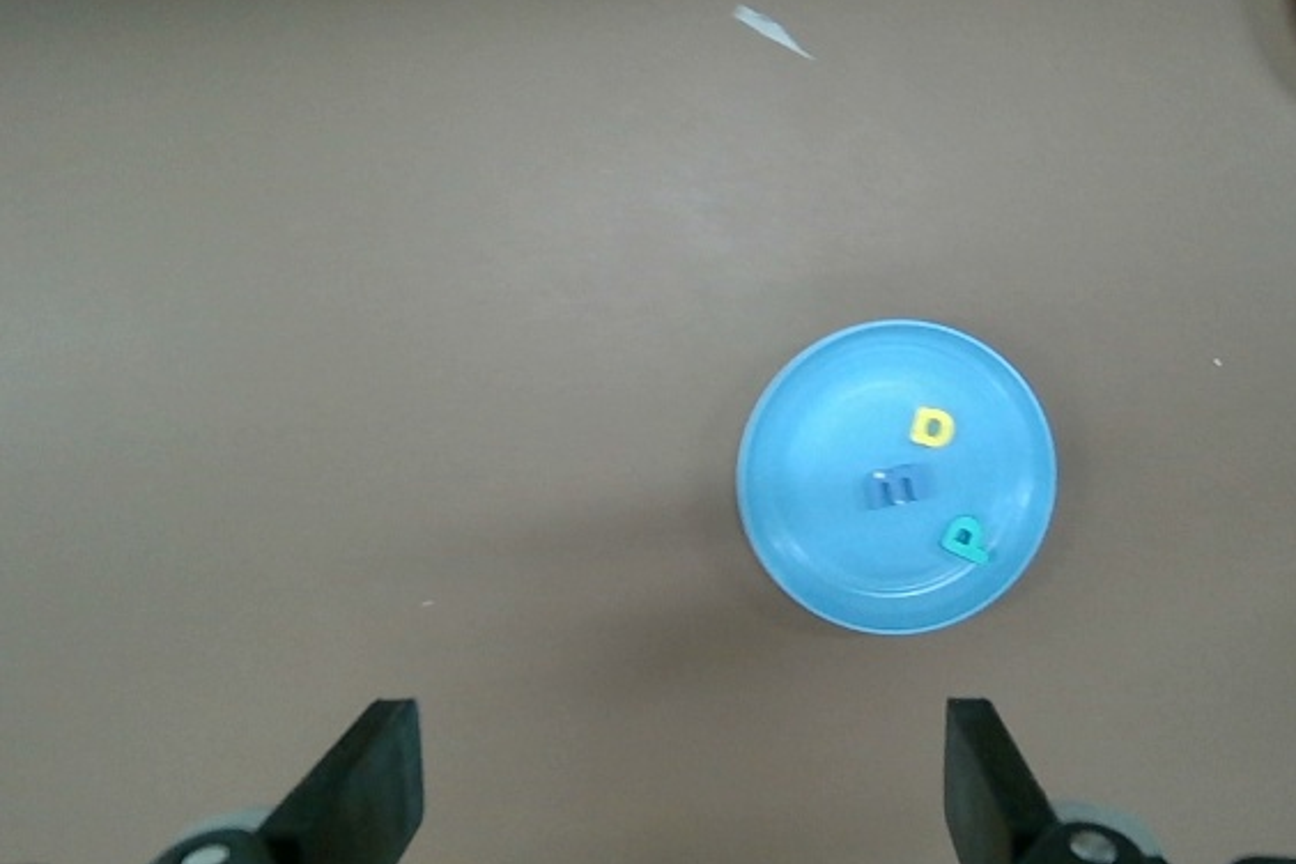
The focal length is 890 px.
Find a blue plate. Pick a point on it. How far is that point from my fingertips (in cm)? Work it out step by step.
Where the fingertips would meet: at (686, 719), depth ≈ 16.4 cm
Blue plate: at (897, 474), depth ≈ 56.8 cm
Forward = object depth − fingertip depth = 56.8 − 16.4 = 40.4 cm
Right of the fingertips ≈ 10.9 cm
Down from the fingertips ≈ -0.4 cm
Total distance = √(forward² + right² + down²) = √(40.4² + 10.9² + (-0.4)²) = 41.8 cm
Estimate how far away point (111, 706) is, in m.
0.581
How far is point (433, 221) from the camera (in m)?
0.565
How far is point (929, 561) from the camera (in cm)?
57.1
